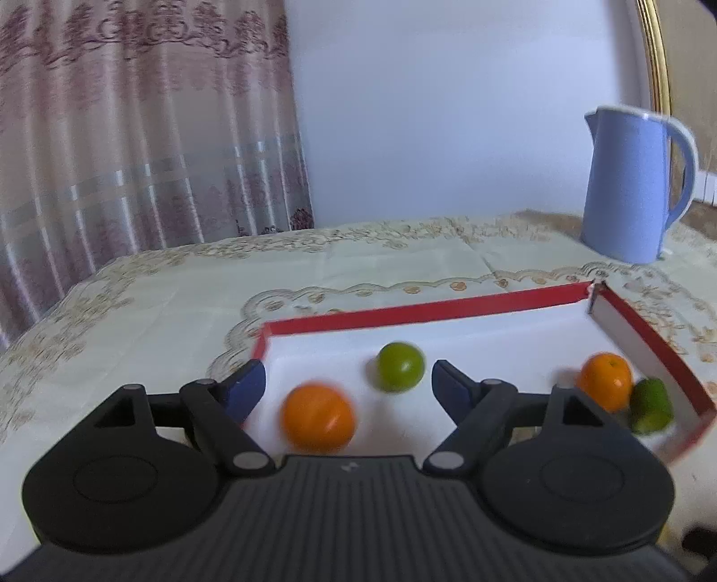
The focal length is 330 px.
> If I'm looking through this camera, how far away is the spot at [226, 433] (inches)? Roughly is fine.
3 inches
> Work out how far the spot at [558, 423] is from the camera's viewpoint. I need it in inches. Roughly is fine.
3 inches
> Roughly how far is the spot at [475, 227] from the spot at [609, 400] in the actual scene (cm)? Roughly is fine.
41 centimetres
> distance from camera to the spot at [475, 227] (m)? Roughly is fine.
0.53 metres
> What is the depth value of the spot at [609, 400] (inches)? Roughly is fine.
6 inches
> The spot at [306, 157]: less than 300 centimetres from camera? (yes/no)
yes
